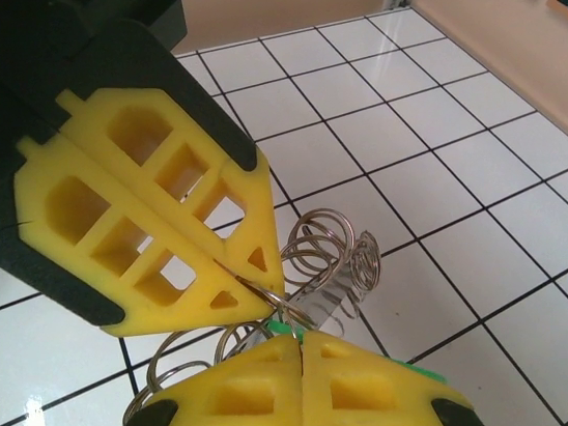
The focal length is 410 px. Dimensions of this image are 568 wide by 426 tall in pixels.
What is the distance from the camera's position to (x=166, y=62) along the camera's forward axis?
0.269ft

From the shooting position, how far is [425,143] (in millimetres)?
519

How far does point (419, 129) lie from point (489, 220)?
153mm

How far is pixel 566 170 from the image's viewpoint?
0.506m

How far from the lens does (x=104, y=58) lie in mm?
78

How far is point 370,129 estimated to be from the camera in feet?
1.731

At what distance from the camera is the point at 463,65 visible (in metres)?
0.628

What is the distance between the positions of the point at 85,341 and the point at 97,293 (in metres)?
0.311

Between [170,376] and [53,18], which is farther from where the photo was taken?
[170,376]

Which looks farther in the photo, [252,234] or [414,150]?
[414,150]

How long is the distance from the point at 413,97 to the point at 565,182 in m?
0.222

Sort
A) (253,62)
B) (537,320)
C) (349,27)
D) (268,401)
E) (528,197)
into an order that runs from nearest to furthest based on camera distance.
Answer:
(268,401) → (537,320) → (528,197) → (253,62) → (349,27)

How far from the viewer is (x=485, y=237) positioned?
438 mm

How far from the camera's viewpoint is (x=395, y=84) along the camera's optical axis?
1.929 ft

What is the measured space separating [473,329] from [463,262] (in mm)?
70

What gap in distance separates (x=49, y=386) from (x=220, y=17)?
0.558m

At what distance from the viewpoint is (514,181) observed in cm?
48.9

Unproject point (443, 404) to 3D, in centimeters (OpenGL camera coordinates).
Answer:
(2.4, -2.9, -6.1)

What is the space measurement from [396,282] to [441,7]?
568mm

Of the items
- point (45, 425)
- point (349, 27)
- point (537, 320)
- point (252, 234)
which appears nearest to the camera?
point (252, 234)

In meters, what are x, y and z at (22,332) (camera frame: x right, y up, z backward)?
(-0.222, -0.101, -0.351)

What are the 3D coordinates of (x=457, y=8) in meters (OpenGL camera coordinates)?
(0.300, 0.352, -0.688)

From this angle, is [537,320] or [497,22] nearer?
[537,320]
